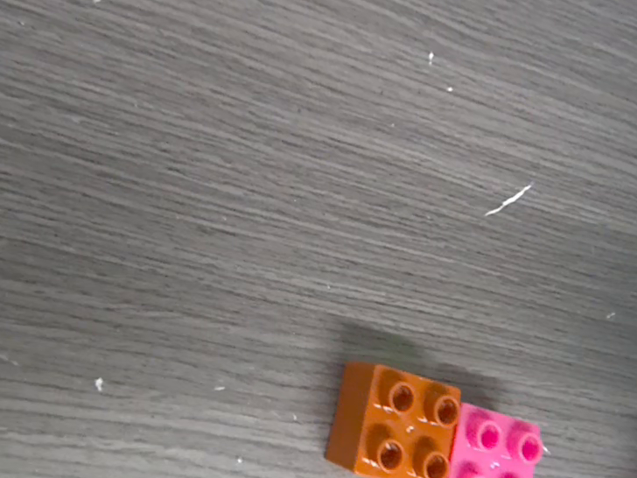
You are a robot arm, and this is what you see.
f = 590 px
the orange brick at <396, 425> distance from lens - 179 mm
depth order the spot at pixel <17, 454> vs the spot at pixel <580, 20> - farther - The spot at pixel <580, 20>
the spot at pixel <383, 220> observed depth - 209 mm
